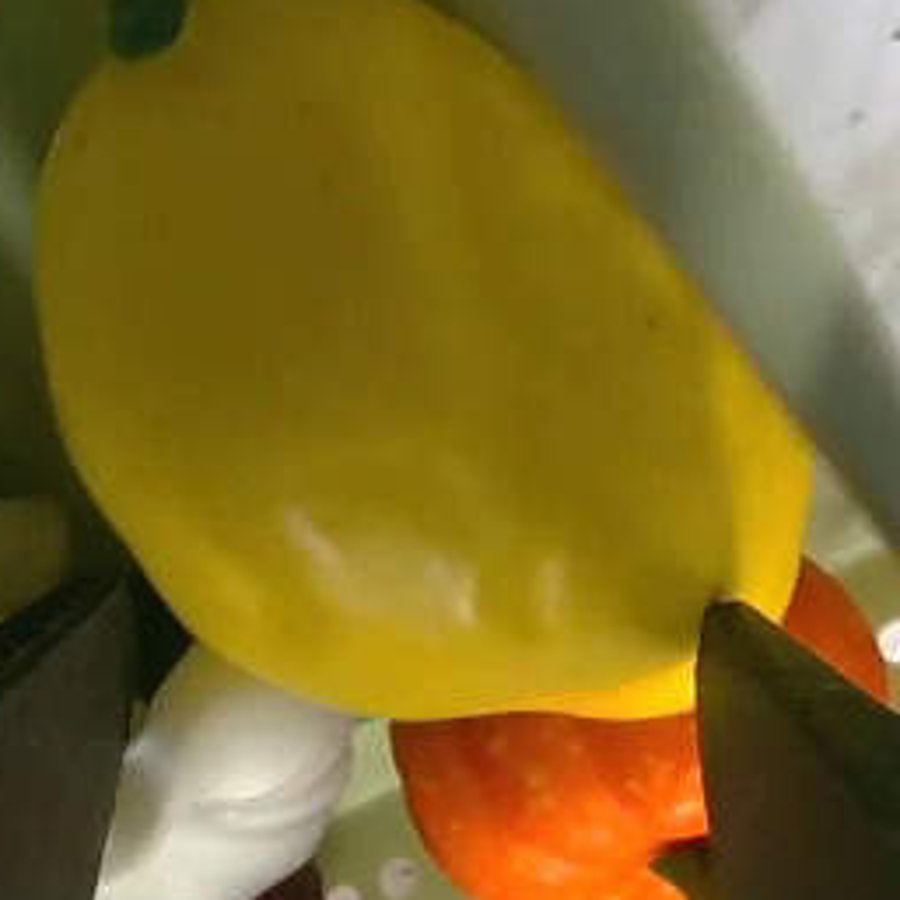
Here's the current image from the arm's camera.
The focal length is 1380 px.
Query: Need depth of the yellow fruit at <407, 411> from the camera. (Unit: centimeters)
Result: 12.1 cm
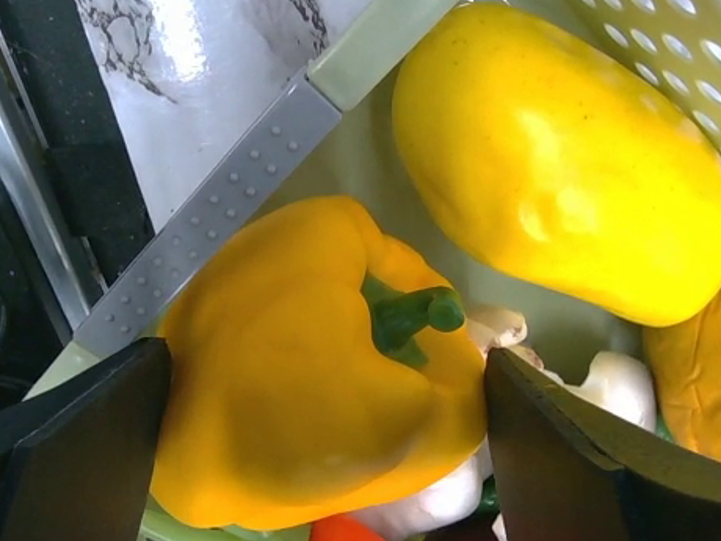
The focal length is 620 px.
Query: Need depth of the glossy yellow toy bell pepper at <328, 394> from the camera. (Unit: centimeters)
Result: 12.0 cm
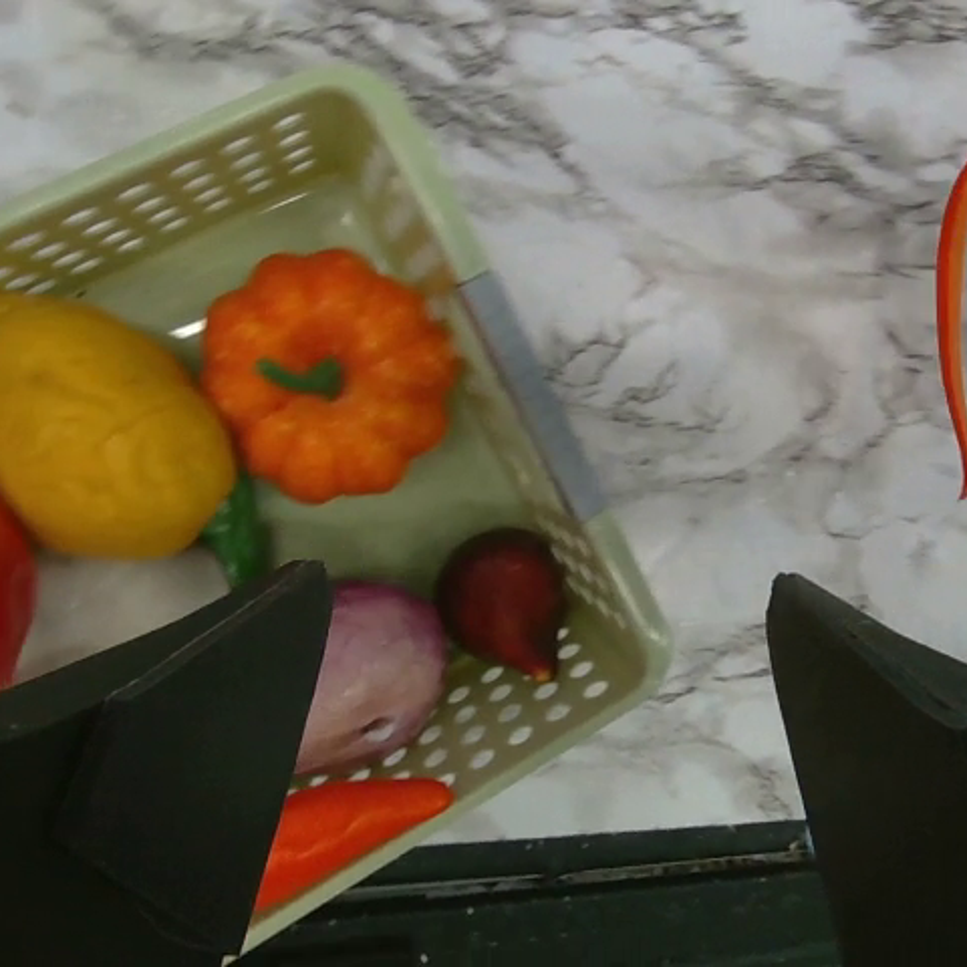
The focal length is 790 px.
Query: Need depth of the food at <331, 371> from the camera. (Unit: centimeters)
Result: 23.8 cm
